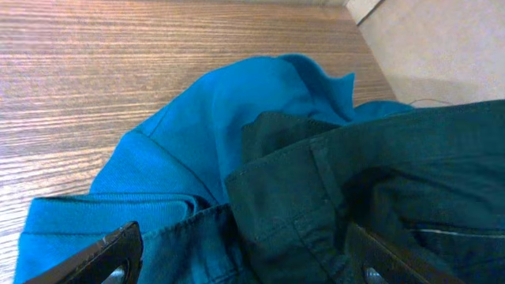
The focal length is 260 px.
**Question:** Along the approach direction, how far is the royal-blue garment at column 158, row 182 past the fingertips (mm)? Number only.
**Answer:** 63

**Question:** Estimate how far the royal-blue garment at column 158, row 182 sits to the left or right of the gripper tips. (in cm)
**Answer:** left 5.8

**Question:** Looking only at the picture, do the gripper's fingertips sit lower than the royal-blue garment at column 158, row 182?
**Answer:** yes

